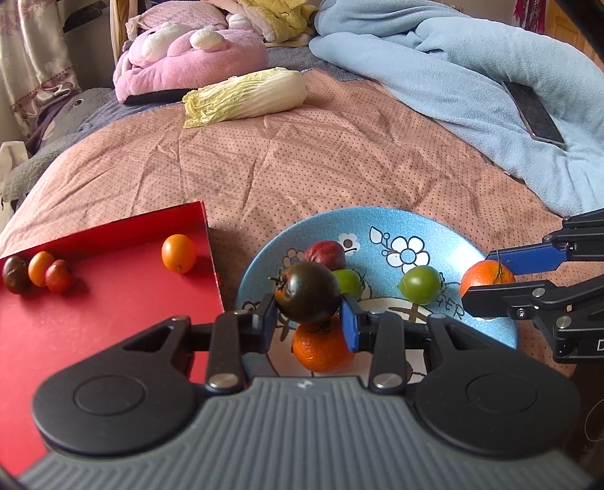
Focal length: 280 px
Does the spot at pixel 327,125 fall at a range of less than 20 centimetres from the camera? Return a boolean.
False
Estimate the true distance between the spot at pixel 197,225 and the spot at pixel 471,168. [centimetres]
About 36.0 centimetres.
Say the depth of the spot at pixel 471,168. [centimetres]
About 34.4 centimetres.
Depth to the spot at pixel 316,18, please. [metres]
About 0.922 metres.
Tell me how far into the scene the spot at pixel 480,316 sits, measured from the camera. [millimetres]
About 131 millimetres.
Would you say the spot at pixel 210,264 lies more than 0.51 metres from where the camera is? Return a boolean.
False
